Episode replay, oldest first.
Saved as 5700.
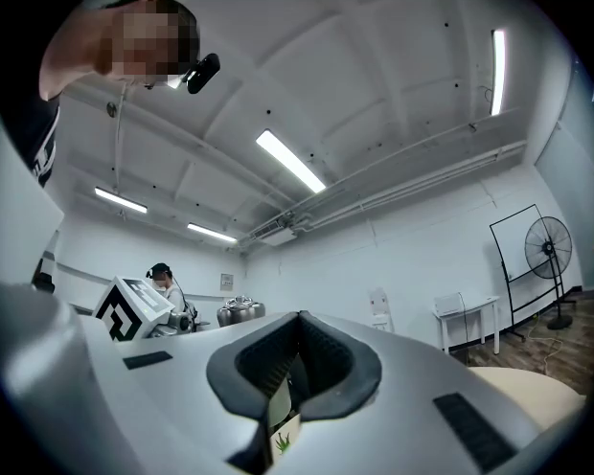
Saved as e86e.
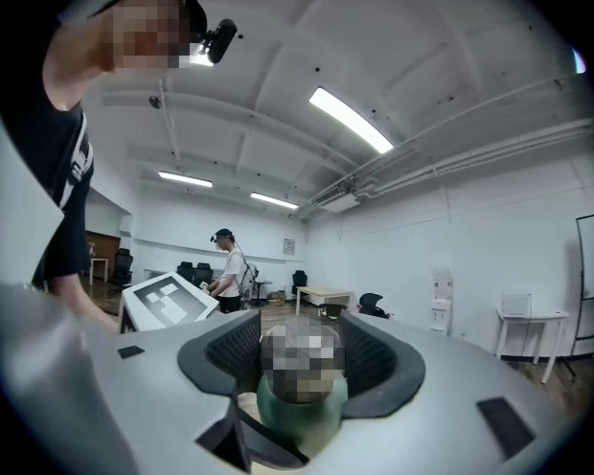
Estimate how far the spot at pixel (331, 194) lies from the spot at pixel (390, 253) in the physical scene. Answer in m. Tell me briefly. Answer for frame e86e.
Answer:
1.76 meters
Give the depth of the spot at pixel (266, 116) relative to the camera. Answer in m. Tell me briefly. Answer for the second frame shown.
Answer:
1.82 meters from the camera.
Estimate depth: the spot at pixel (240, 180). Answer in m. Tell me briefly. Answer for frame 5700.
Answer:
The spot at pixel (240, 180) sits about 2.51 meters away.
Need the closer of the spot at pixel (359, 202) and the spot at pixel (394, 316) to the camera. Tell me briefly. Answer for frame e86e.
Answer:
The spot at pixel (394, 316), by the look of it.
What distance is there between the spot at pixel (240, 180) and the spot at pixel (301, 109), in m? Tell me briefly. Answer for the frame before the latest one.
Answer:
roughly 1.57 meters
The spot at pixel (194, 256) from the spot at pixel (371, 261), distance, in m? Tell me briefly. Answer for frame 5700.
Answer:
Looks like 4.59 meters.
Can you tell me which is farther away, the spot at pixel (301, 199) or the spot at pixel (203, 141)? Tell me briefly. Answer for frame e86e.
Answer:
The spot at pixel (301, 199) is the farther one.
